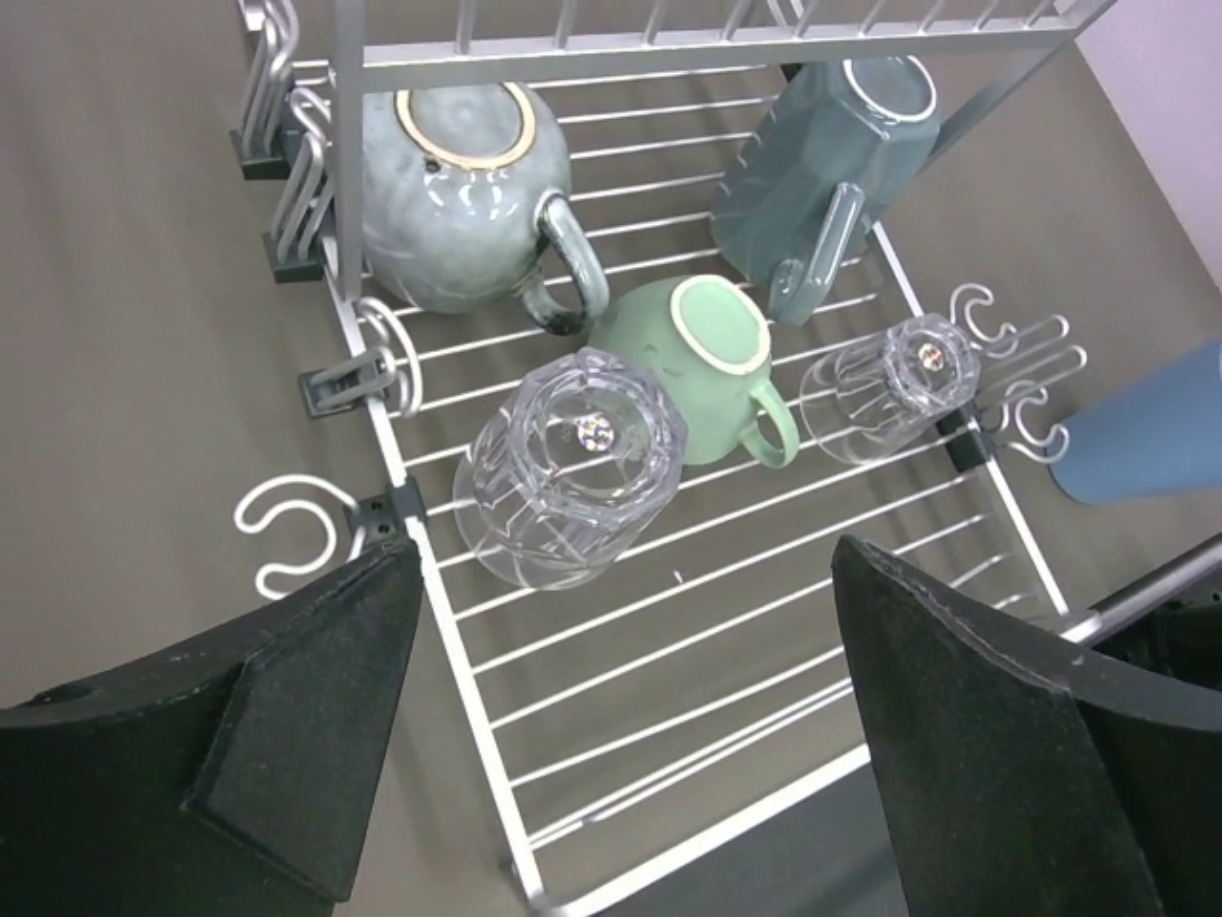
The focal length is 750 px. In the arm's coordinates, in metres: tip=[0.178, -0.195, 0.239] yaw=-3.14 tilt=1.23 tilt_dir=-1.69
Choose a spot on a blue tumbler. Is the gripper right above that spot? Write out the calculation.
Blue tumbler: pixel (1148, 440)
Spot straight below the gripper: (479, 652)
Gap right in the image ≈ 0.368 m
Gap up in the image ≈ 0.123 m
Image right, in the arm's axes = (cos(yaw), sin(yaw)) = (cos(-3.14), sin(-3.14)) = (-1.000, -0.002)
Image up, in the arm's axes = (-sin(yaw), cos(yaw)) = (0.002, -1.000)
Move = gap right · image right + gap up · image up = 0.368 · (-1.000, -0.002) + 0.123 · (0.002, -1.000) = (-0.368, -0.124) m
Goal = tip + move = (0.178, -0.195) + (-0.368, -0.124) = (-0.190, -0.319) m
Length of the move = √((-0.368)² + (-0.124)²) = 0.388 m
Lined up (within 0.02 m)? 0.388 ≥ 0.02, so no
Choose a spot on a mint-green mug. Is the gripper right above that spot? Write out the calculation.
Mint-green mug: pixel (694, 329)
Spot straight below the gripper: (479, 652)
Gap right in the image ≈ 0.070 m
Gap up in the image ≈ 0.128 m
Image right, in the arm's axes = (cos(yaw), sin(yaw)) = (cos(-3.14), sin(-3.14)) = (-1.000, -0.002)
Image up, in the arm's axes = (-sin(yaw), cos(yaw)) = (0.002, -1.000)
Move = gap right · image right + gap up · image up = 0.070 · (-1.000, -0.002) + 0.128 · (0.002, -1.000) = (-0.070, -0.128) m
Goal = tip + move = (0.178, -0.195) + (-0.070, -0.128) = (0.108, -0.323) m
Length of the move = √((-0.070)² + (-0.128)²) = 0.146 m
Lined up (within 0.02 m)? 0.146 ≥ 0.02, so no
